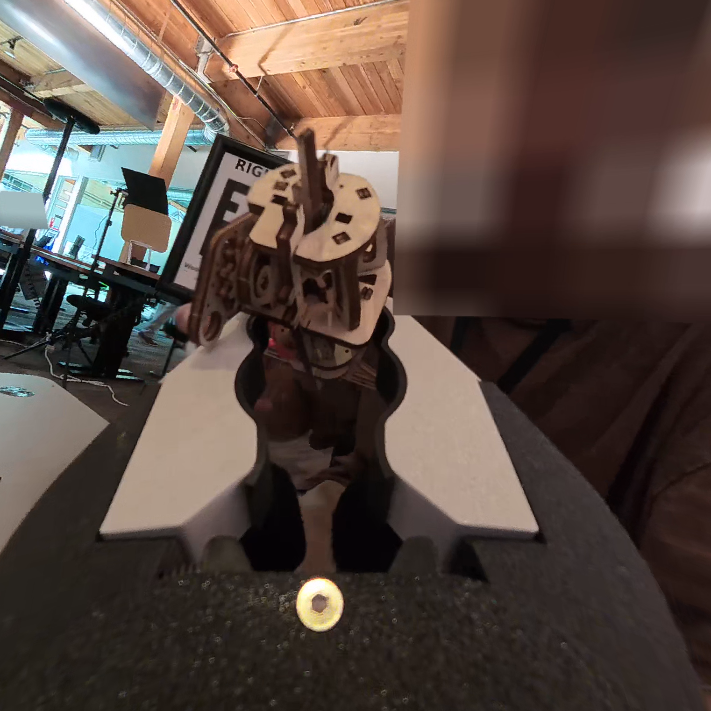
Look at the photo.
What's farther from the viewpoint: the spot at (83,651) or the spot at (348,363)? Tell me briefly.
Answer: Looks like the spot at (348,363).
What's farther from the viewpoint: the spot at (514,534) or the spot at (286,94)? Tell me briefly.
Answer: Looks like the spot at (286,94).
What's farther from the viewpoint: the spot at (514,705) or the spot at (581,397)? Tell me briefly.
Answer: Looks like the spot at (581,397).
